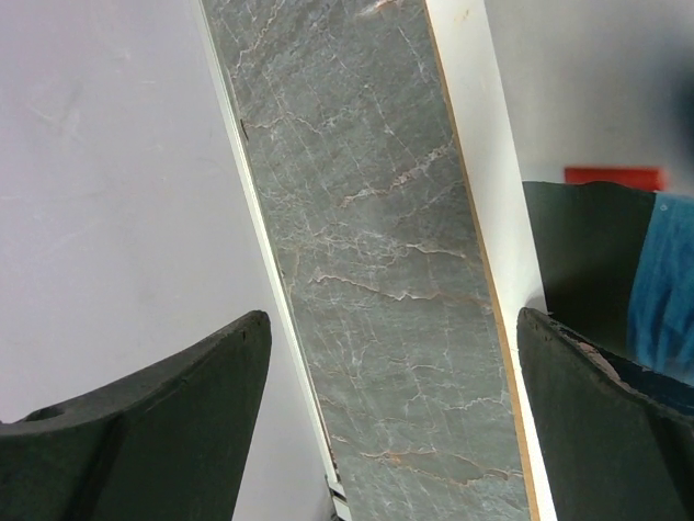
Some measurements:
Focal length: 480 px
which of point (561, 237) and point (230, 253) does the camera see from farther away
Point (230, 253)
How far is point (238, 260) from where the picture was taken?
12.8 in
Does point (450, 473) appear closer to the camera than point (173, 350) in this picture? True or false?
True
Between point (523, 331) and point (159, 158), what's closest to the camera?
Point (523, 331)
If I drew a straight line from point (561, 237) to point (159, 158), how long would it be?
9.2 in
